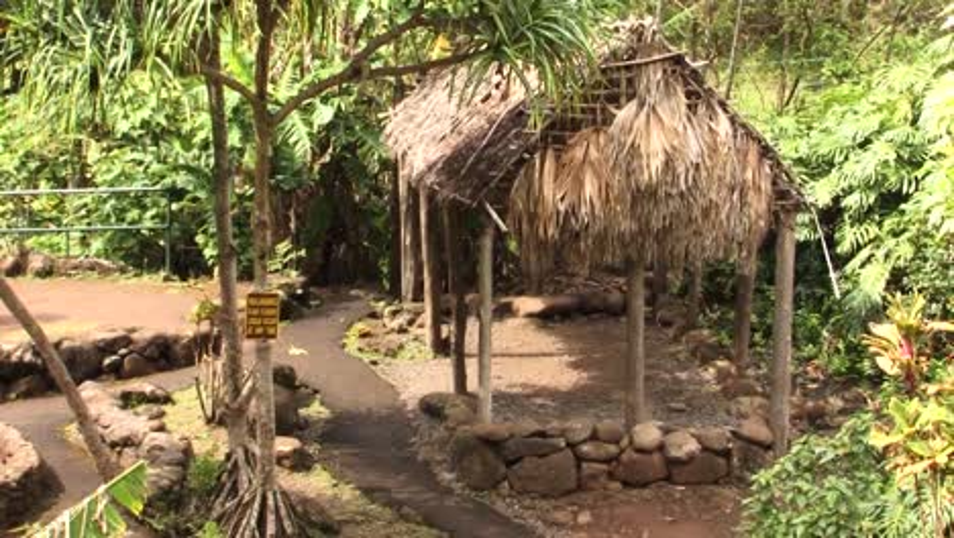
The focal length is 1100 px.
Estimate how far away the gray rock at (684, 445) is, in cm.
800.0
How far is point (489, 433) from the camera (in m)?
7.926
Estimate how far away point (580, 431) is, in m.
7.941
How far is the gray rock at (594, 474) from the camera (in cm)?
788.7
